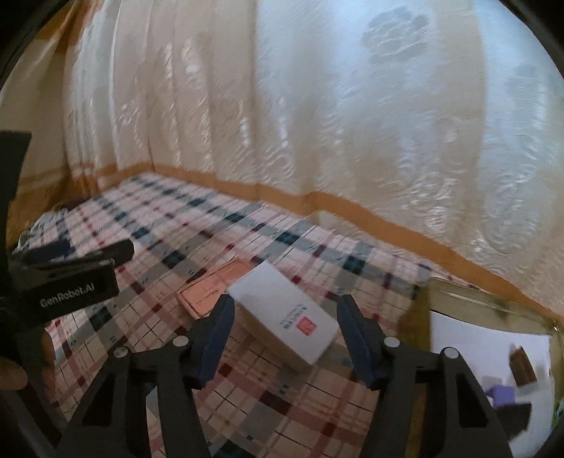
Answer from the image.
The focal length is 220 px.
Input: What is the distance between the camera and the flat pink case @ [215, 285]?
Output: I'd say 17.4 cm.
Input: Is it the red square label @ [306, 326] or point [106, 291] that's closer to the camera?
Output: Point [106, 291] is closest.
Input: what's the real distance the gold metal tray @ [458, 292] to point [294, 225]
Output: Straight line: 21.1 cm.
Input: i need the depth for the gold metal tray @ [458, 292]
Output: Somewhere near 14.5 cm.
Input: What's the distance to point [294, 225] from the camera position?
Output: Approximately 28.4 cm.
